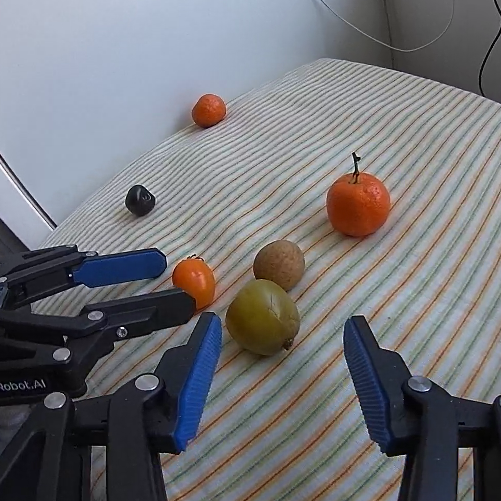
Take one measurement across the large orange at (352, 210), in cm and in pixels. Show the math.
Actual span ~ 3.7 cm
Edges: (339, 231), (375, 177)
Apparent span = sqrt((375 - 339)**2 + (231 - 177)**2) = 65 px
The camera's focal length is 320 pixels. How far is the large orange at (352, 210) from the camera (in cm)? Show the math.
Depth = focal length * actual span / apparent span = 320 * 3.7 / 65 = 18.2 cm
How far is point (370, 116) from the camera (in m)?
0.262
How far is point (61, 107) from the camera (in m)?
0.247
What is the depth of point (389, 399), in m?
0.071
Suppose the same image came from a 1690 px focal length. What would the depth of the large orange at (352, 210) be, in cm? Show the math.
Depth = focal length * actual span / apparent span = 1690 * 3.7 / 65 = 96.2 cm
